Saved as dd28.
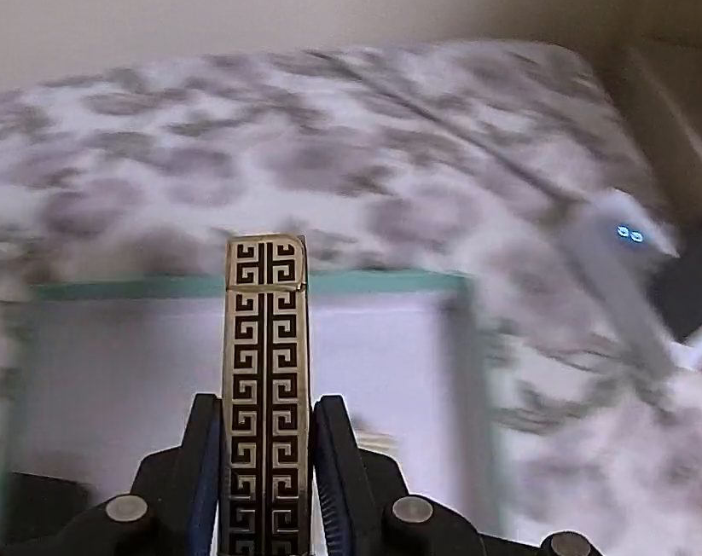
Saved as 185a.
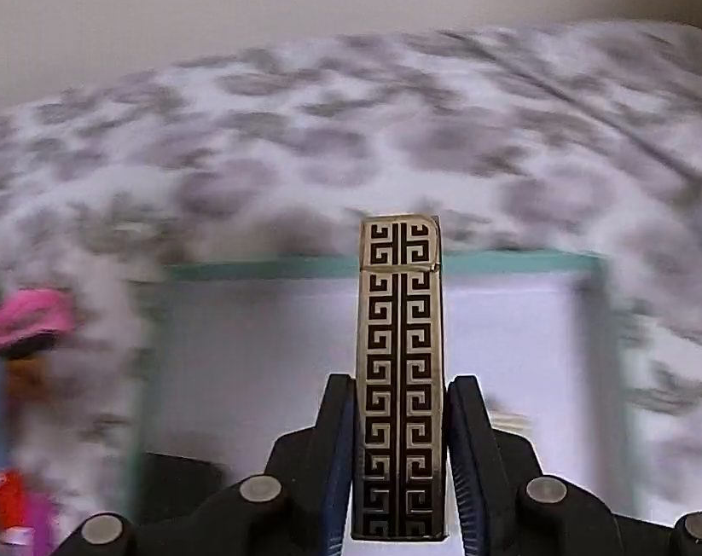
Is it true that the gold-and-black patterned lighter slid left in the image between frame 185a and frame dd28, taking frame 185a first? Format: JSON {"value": "yes"}
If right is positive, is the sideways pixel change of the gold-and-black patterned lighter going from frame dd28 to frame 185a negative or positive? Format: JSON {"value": "positive"}
